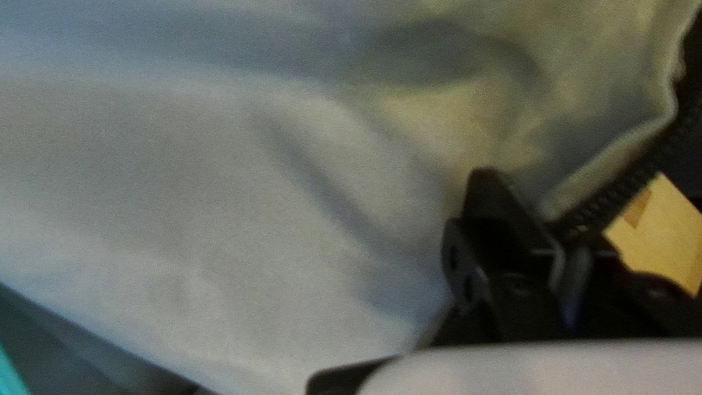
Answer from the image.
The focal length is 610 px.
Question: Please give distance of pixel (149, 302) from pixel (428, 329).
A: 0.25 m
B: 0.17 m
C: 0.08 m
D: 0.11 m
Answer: C: 0.08 m

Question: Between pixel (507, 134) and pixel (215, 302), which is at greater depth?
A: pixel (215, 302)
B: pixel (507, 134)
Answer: B: pixel (507, 134)

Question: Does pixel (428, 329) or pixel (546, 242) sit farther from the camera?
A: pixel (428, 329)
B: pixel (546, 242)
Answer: A: pixel (428, 329)

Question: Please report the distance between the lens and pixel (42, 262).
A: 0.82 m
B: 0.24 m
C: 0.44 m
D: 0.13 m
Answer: D: 0.13 m

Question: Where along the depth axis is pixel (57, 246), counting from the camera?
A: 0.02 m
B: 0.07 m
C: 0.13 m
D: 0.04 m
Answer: C: 0.13 m

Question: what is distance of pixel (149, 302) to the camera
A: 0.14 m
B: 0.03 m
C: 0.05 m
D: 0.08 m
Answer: A: 0.14 m

